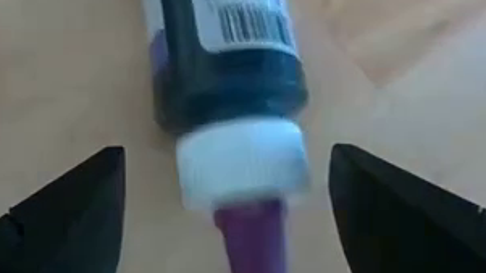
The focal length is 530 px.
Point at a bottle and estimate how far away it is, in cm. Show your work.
Position in the image: (230, 84)
Edge pixels: (153, 71), (295, 48)
Apparent size = sqrt((295 - 153)**2 + (71 - 48)**2) = 144 px
Actual size ~ 3.1 cm
Depth = focal length * actual size / apparent size = 530 * 3.1 / 144 = 11.4 cm
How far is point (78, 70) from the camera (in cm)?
13.6
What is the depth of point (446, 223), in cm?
7.1
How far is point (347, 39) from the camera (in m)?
0.15
